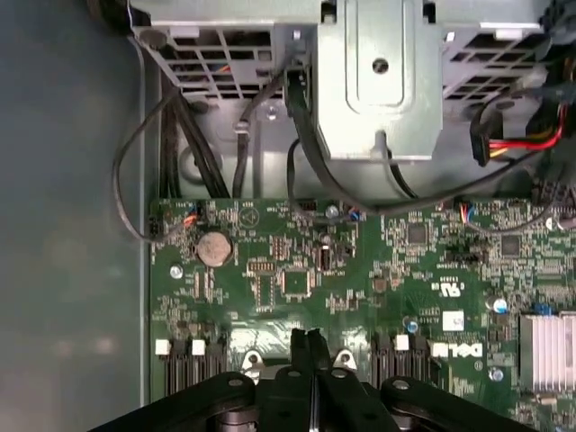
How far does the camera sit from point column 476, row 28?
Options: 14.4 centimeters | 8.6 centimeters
14.4 centimeters
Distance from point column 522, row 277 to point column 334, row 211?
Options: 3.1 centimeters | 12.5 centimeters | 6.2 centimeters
12.5 centimeters
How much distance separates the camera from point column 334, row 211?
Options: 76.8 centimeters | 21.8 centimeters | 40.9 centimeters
21.8 centimeters
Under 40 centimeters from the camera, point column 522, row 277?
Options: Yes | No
Yes
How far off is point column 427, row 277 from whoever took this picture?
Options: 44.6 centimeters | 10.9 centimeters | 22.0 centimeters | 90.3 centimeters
22.0 centimeters
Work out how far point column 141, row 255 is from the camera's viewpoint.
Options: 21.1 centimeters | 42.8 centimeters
21.1 centimeters
